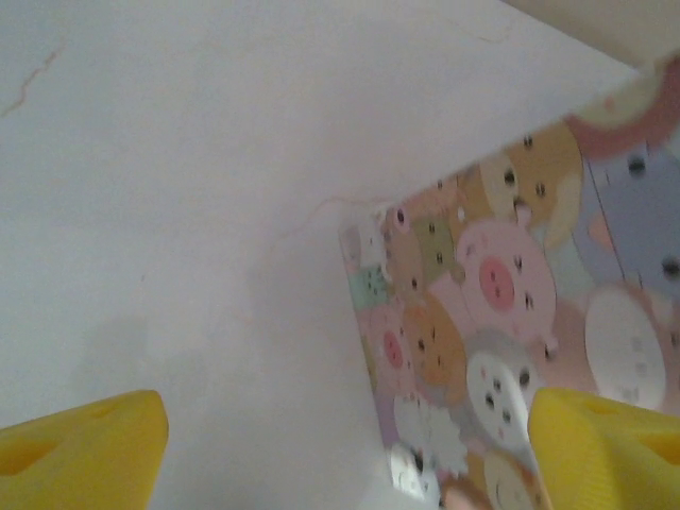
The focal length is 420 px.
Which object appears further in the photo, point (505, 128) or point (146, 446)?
point (505, 128)

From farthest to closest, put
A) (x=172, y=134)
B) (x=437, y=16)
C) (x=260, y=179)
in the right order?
1. (x=437, y=16)
2. (x=260, y=179)
3. (x=172, y=134)

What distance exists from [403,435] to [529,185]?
0.681 feet

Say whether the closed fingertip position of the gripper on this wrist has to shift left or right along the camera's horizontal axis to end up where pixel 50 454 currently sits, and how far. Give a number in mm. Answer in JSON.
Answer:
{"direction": "left", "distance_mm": 48}

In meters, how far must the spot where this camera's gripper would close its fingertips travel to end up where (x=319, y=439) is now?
0.238

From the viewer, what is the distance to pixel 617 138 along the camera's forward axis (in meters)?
0.146

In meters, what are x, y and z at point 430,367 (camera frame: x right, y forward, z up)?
(0.056, 0.261, -0.071)

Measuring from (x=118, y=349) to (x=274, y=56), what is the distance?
0.254 meters

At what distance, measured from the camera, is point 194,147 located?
303mm

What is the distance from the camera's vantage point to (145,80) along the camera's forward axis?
29.5cm

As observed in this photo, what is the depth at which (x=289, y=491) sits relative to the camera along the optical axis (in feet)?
0.958

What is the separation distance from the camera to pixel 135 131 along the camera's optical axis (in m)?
0.286

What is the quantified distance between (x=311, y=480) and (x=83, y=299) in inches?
7.83

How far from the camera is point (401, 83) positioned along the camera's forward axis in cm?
40.6

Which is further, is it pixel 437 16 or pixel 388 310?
pixel 437 16

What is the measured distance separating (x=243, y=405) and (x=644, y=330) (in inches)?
9.34

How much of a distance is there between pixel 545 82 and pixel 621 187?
445 mm

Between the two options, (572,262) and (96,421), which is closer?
(96,421)

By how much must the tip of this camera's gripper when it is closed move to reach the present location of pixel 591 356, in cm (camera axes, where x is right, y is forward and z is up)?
(9.9, 7.2, -0.6)

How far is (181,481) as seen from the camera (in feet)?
0.860

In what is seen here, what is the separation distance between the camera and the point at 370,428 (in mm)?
329

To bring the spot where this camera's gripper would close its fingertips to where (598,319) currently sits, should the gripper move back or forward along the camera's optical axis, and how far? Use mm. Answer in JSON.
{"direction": "forward", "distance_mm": 67}

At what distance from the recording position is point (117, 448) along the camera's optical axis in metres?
0.076

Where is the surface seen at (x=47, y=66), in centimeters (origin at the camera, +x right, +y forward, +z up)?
(-19.0, 26.8, 12.2)

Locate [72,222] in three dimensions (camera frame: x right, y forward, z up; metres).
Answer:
(-0.168, 0.260, 0.020)

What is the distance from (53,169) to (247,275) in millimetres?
139

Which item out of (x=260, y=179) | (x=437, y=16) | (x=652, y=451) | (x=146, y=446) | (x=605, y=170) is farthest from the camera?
(x=437, y=16)
